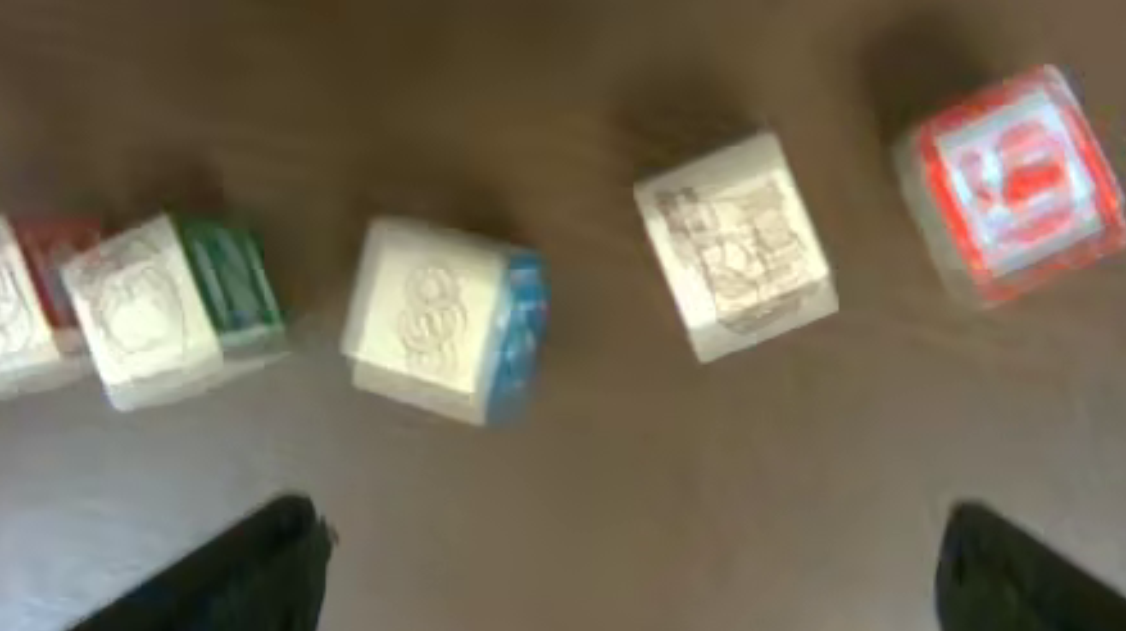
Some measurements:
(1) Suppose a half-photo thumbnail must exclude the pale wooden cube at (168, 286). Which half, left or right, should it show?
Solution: Right.
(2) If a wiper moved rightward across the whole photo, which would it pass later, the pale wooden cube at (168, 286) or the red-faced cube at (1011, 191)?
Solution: The red-faced cube.
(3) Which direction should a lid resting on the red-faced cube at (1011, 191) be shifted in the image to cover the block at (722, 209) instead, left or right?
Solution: Left.
